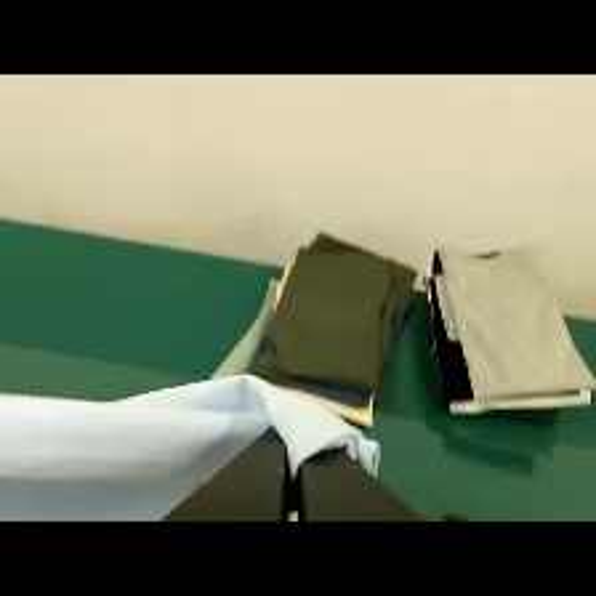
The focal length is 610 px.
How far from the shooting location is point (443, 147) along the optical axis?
0.972 meters

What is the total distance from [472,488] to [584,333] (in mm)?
394

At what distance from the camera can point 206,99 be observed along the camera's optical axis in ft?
3.235

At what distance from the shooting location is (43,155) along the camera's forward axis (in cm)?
111.3

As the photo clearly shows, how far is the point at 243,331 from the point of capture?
95.2 centimetres

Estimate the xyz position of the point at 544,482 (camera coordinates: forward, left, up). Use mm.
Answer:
(781, -364, -194)

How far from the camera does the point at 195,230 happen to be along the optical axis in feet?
3.835

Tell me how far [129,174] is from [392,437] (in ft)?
2.177

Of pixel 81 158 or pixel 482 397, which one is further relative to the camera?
pixel 81 158

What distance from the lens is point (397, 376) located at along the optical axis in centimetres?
90.0

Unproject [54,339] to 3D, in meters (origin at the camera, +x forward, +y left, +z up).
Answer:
(0.915, 0.306, -0.012)

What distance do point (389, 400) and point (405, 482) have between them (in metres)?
0.134

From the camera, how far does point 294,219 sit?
1115 millimetres

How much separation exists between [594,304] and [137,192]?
0.867 metres

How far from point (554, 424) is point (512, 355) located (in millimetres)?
121

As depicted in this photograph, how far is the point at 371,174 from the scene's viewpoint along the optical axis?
3.368ft

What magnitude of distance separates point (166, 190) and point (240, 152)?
16.5 cm

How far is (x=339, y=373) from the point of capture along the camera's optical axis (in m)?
0.826

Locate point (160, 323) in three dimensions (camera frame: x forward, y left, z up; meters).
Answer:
(0.957, 0.154, 0.012)
